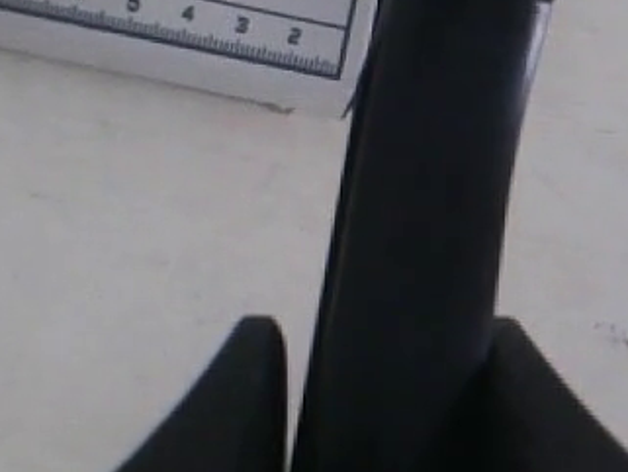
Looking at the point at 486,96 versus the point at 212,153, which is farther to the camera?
the point at 212,153

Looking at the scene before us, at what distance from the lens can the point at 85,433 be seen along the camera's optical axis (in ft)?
0.704

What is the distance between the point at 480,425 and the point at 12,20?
0.394ft

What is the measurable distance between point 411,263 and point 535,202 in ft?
0.384

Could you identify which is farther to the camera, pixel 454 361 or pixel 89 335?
pixel 89 335

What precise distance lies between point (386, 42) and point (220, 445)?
0.046 metres

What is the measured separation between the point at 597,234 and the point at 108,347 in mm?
110

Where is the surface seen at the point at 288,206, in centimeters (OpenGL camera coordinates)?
(-0.6, 0.7, -21.5)

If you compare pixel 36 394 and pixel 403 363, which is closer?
pixel 403 363

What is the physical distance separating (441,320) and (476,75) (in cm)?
2.7

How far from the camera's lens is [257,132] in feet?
0.707

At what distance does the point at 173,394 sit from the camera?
215 millimetres

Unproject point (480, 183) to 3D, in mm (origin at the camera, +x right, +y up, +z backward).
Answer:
(18, 6, -106)

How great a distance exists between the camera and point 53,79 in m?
0.215

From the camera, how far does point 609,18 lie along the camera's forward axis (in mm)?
217

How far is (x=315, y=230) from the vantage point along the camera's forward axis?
21.5cm

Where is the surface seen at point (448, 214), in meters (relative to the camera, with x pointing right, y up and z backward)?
(0.015, 0.002, -0.106)

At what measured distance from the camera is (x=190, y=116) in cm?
21.5

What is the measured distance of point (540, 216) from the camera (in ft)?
0.709

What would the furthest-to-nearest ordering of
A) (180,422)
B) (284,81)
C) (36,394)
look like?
(36,394) → (284,81) → (180,422)

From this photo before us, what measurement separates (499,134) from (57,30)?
0.103 meters

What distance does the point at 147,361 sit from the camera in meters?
0.215

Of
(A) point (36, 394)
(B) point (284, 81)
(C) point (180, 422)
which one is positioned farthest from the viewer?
(A) point (36, 394)
